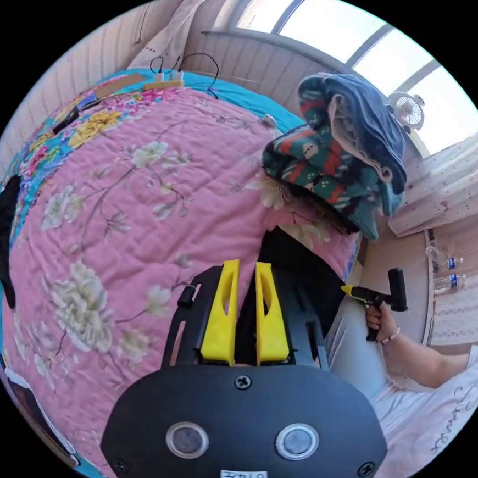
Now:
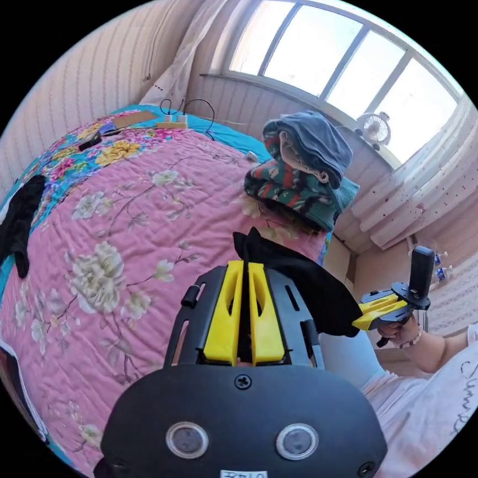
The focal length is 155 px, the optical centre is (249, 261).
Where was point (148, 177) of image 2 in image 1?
[126, 155]
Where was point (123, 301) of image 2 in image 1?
[117, 341]
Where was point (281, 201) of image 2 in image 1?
[318, 194]
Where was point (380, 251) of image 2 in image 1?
[395, 238]
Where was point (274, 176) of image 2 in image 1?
[310, 156]
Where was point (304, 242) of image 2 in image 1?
[335, 244]
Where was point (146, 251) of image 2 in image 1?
[132, 272]
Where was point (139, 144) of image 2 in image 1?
[120, 112]
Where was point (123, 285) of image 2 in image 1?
[112, 322]
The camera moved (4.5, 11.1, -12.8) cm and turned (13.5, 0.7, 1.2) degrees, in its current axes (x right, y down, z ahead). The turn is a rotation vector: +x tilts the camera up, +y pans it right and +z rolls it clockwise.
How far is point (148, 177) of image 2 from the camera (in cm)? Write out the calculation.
Match in image 1: (126, 155)
Lens distortion: too large to triangulate
Depth by eye: about 45.8 cm
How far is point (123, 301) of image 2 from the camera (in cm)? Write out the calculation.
Match in image 1: (117, 341)
Lens distortion: too large to triangulate
Depth by eye: about 29.4 cm
